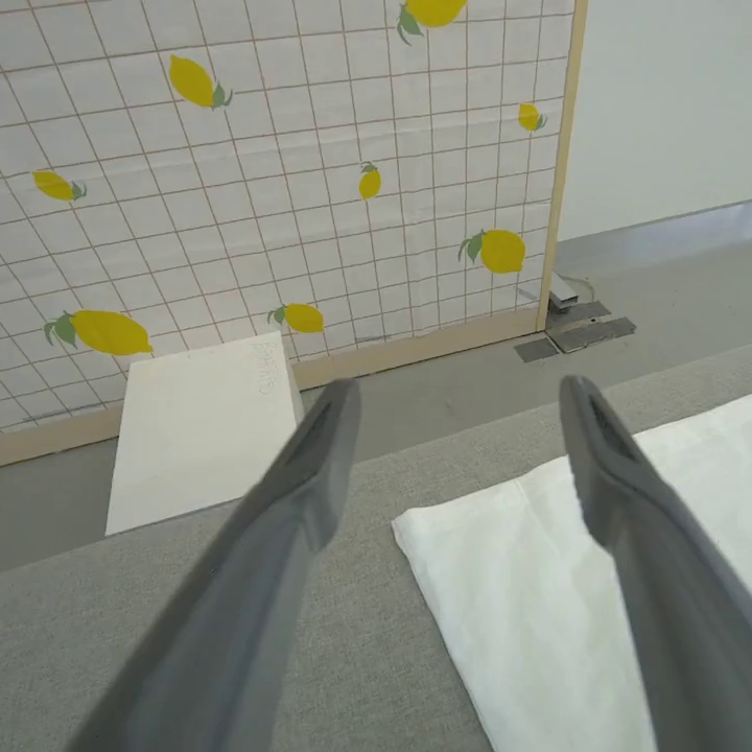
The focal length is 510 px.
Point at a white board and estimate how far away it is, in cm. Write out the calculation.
Pixel: (201, 428)
Edges: (117, 450), (300, 397)
Apparent span = √((300 − 117)² + (450 − 397)²) = 191 px
Physical span ≈ 23.6 cm
Distance from the camera = focal length × physical span / apparent span = 510 × 23.6 / 191 = 63.0 cm
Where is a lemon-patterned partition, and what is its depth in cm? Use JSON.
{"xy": [140, 188], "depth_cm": 60.0}
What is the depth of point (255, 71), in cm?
56.4
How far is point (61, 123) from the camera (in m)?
0.53
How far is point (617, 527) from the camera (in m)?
0.08
